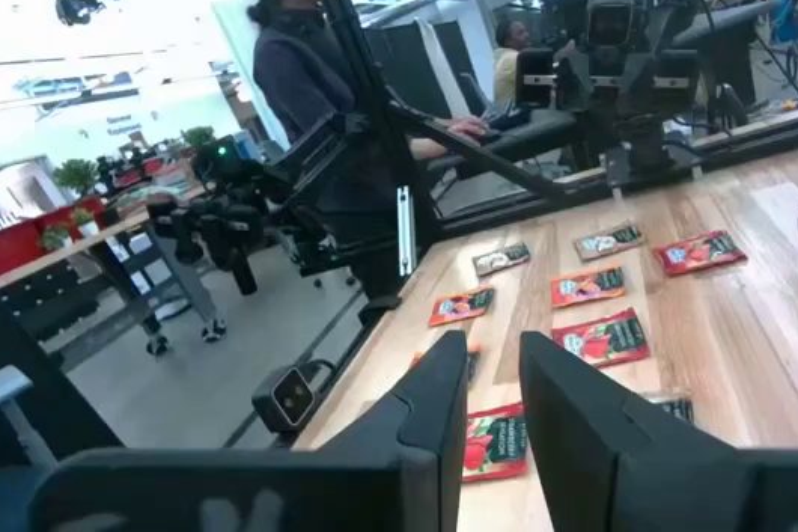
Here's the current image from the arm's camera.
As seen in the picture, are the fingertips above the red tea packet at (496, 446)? Yes.
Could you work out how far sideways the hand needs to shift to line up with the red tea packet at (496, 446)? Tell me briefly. Maybe 25 mm to the right.
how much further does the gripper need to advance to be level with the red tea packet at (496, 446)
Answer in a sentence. I'd say 185 mm.
